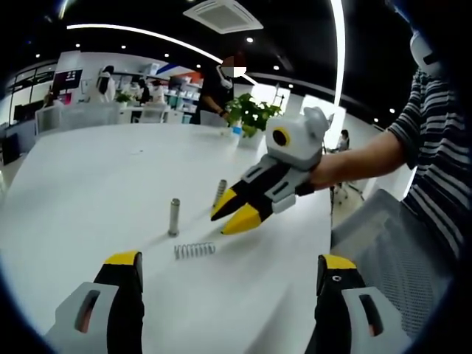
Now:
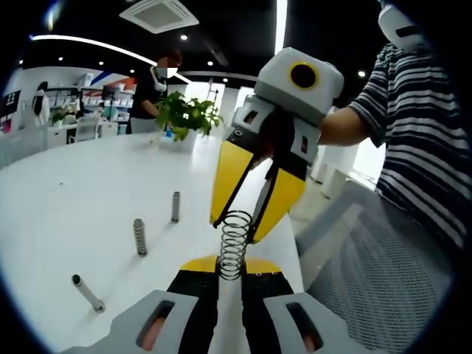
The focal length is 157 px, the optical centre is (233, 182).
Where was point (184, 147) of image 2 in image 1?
[251, 143]
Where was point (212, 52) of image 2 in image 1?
[278, 57]
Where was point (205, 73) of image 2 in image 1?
[271, 76]
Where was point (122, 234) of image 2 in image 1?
[200, 194]
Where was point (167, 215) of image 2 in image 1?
hidden
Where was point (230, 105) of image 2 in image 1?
[294, 111]
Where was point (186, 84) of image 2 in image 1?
[253, 85]
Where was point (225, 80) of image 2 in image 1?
[290, 85]
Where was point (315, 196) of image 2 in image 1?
hidden
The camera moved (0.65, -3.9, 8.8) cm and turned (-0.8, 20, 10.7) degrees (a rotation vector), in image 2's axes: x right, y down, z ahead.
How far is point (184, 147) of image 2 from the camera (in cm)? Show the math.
Same point in image 1: (251, 143)
Lens distortion: small
Corrected for the turn = (251, 143) rotated by (0.8, -20, -10.7) degrees = (188, 142)
Disparity in y = 142 − 147 = -5 px, too small to triangulate
Estimated depth ≈ 78.0 cm
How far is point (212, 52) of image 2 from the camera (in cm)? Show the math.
Same point in image 1: (278, 57)
Lens distortion: too large to triangulate
Estimated depth ≈ 286.3 cm
